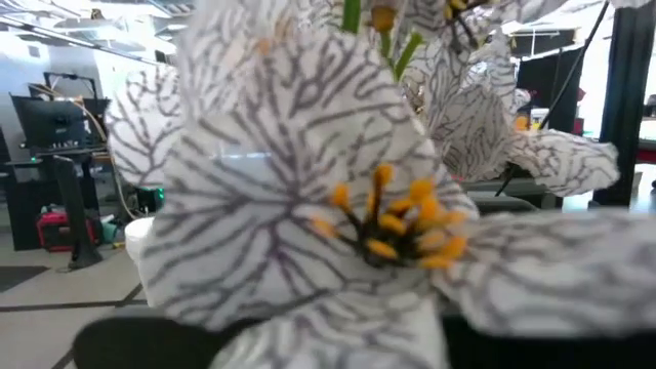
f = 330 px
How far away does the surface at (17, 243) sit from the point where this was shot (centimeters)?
Roughly 334.8 cm from the viewpoint.
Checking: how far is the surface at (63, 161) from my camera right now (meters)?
Its depth is about 2.980 m.
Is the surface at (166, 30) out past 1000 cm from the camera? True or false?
False.
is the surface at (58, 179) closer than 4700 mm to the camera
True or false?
True.
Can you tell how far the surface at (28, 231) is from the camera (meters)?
3.333 m from the camera.
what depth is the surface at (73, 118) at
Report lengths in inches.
It's 136.8 in away.
